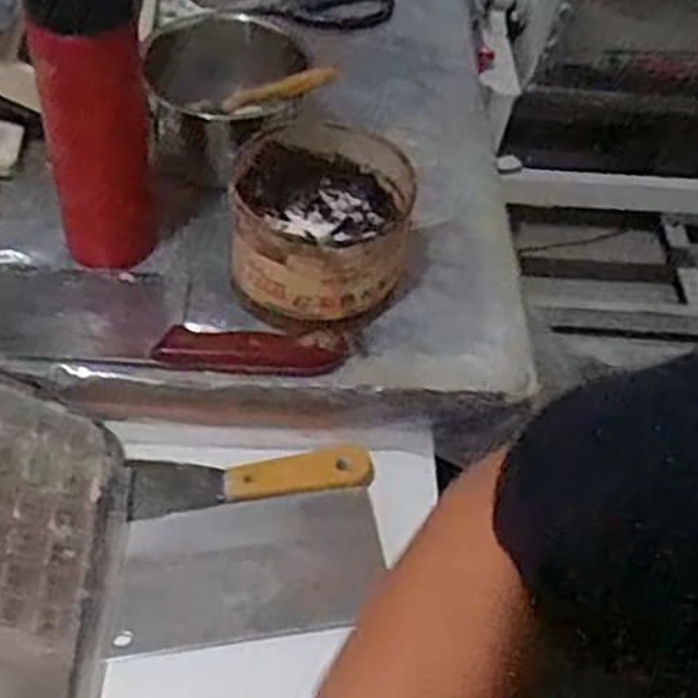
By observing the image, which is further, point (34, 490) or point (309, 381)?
point (309, 381)

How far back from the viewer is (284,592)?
1.784 ft

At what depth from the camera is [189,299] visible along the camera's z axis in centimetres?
60.5

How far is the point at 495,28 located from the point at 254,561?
48.55 inches

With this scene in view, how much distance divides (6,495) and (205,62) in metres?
0.403

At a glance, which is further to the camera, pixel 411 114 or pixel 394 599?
pixel 411 114

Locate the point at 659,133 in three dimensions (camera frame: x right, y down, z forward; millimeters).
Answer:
(555, -388, 1671)

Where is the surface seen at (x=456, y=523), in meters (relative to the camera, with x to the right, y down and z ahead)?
(0.047, 0.080, 0.393)

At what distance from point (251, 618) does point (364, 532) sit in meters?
0.094

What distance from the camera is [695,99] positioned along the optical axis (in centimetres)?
161.4

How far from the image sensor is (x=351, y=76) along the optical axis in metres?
0.775

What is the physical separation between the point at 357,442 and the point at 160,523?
15.5 cm

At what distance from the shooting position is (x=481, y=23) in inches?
59.63

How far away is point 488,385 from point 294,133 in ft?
0.726

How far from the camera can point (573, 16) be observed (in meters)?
1.356

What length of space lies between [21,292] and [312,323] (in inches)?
8.23

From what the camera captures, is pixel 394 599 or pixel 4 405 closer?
pixel 394 599

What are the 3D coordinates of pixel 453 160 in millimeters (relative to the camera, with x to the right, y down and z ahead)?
(86, -160, 763)

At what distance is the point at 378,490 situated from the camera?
631 millimetres

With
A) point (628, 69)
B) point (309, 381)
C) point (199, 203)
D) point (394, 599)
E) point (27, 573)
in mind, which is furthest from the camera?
point (628, 69)

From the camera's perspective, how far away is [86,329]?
22.21 inches

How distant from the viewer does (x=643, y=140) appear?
1683mm

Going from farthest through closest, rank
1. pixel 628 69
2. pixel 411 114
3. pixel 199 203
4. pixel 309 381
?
pixel 628 69, pixel 411 114, pixel 199 203, pixel 309 381
